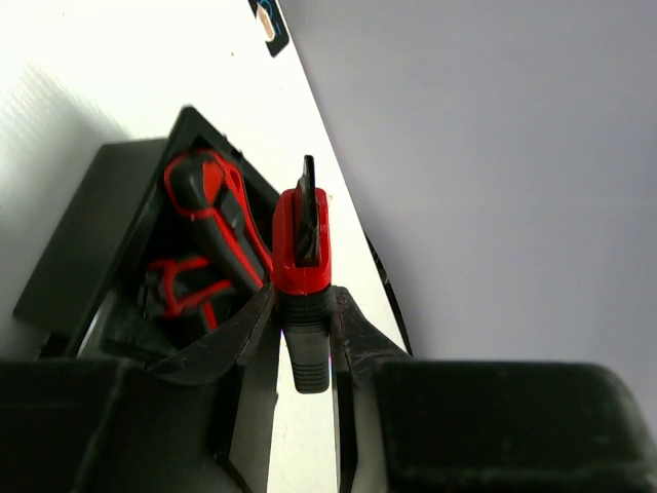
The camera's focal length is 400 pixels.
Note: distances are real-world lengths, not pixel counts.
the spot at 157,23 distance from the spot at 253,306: 21.8 cm
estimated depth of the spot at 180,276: 19.0 cm
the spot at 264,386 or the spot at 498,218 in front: the spot at 264,386
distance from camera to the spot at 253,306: 11.8 cm
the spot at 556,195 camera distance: 40.8 cm
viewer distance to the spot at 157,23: 24.6 cm
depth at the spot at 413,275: 61.2 cm
